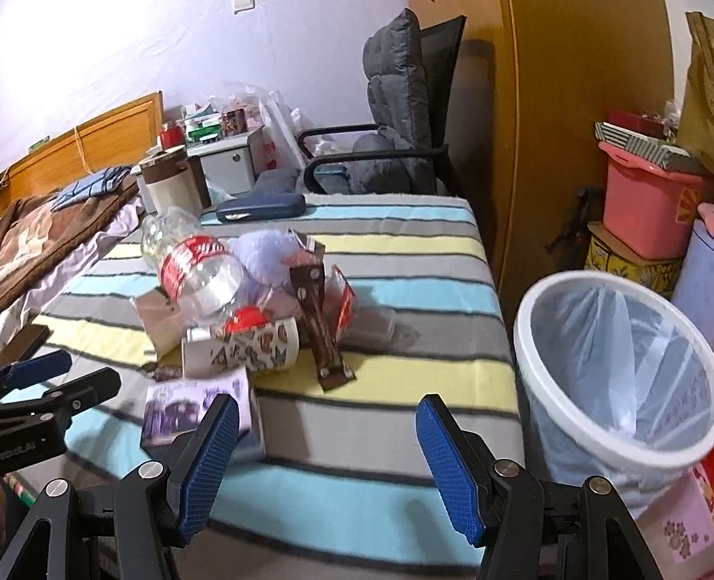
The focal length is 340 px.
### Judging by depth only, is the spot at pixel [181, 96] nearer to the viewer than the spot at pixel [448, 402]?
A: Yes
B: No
B

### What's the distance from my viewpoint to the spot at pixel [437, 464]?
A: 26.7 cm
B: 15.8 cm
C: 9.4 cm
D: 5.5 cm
C

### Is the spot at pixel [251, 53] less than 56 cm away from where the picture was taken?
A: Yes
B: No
B

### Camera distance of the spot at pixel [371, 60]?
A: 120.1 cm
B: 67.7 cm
B

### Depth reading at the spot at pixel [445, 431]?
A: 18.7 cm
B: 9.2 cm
B

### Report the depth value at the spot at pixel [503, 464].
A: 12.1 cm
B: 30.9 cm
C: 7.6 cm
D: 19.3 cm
C

